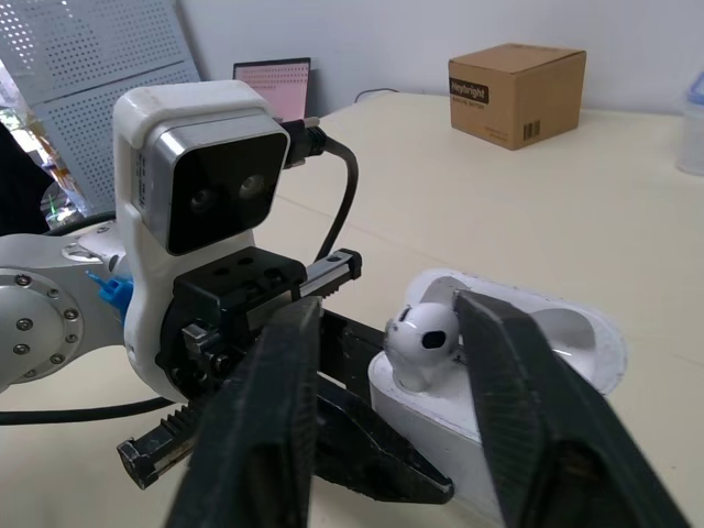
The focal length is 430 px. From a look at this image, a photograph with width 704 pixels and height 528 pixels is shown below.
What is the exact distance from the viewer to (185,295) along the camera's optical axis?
0.467ft

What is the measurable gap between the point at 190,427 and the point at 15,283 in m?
0.12

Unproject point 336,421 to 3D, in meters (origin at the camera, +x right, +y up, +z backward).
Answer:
(-0.005, -0.042, -0.115)

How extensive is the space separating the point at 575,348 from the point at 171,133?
113 mm

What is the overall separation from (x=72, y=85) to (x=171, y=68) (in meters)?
0.27

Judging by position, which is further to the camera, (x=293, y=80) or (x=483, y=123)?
(x=293, y=80)

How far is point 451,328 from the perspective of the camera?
0.347 ft

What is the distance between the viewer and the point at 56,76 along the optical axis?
42.78 inches

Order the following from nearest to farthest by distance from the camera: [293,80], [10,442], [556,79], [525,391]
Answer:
1. [525,391]
2. [10,442]
3. [556,79]
4. [293,80]

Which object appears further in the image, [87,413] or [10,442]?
[10,442]

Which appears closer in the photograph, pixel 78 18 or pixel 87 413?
pixel 87 413

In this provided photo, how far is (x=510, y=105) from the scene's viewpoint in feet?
1.66

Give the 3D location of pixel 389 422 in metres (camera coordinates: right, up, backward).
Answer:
(0.010, -0.043, -0.117)

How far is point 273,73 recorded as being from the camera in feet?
3.30

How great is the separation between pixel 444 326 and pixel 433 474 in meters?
0.04

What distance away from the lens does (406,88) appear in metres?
0.86

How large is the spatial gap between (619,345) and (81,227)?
23.4 cm

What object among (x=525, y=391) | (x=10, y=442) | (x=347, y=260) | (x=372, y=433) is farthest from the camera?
(x=10, y=442)

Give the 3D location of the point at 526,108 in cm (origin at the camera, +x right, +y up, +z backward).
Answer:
(20.7, 19.1, -51.1)

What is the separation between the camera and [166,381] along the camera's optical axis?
16.2 centimetres

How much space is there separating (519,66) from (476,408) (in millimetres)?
522

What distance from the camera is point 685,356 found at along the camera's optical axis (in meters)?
0.26

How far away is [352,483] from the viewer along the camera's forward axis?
116mm
